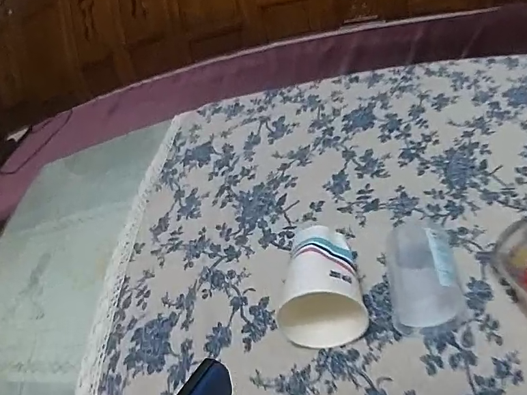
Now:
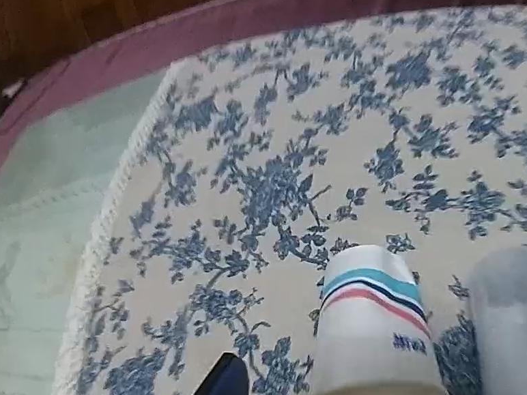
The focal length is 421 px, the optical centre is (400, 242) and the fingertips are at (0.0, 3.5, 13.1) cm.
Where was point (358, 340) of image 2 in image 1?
[308, 273]
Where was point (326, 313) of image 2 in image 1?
[290, 268]
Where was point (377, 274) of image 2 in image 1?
[323, 240]
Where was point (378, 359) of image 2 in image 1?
[319, 282]
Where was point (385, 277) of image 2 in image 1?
[328, 243]
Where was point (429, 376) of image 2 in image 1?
[352, 295]
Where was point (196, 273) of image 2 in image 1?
[203, 260]
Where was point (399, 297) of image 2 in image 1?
[337, 254]
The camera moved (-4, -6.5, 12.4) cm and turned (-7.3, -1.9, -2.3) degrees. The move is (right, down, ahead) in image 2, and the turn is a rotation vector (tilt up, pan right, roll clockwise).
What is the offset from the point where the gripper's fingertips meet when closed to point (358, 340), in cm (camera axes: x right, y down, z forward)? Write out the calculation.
In image 1: (308, 273)
Lens distortion: small
With the camera's turn undone = (308, 273) rotated by (7.3, 1.9, 2.3) degrees = (323, 216)
Disparity in y = 216 - 340 = -124 px
Pixels from centre = 216 - 242 = -26 px
Depth = (focal length * move down - pixels from centre * move ahead) / disparity = (421 * (-6.5) - (-26) * 12.4) / (-124) = (-2736.5 - (-322.4)) / (-124) = -2414.1 / (-124) = 19.5 cm
Right of the camera: about -2.0 cm
Down from the camera: about 4.7 cm
Offset = (right, down, depth) - fingertips = (-2.0, 4.7, 19.5) - (0.0, 3.5, 13.1) = (-2.0, 1.2, 6.4) cm
Would closing now pinch that exact spot? no
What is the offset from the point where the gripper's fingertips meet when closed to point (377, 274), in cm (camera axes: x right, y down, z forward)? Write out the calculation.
In image 1: (323, 240)
Lens distortion: small
With the camera's turn undone = (323, 240) rotated by (7.3, 1.9, 2.3) degrees = (338, 183)
Disparity in y = 183 - 274 = -91 px
Pixels from centre = 183 - 242 = -59 px
Depth = (focal length * move down - pixels from centre * move ahead) / disparity = (421 * (-6.5) - (-59) * 12.4) / (-91) = (-2736.5 - (-731.6)) / (-91) = -2004.9 / (-91) = 22.0 cm
Right of the camera = (x - centre x) * depth / focal length = (377 - 400) * 22.0 / 421 = -1.2 cm
Down from the camera = (y - centre y) * depth / focal length = (274 - 242) * 22.0 / 421 = 1.7 cm
Offset = (right, down, depth) - fingertips = (-1.2, 1.7, 22.0) - (0.0, 3.5, 13.1) = (-1.2, -1.8, 8.9) cm
Would closing now pinch that exact spot? no
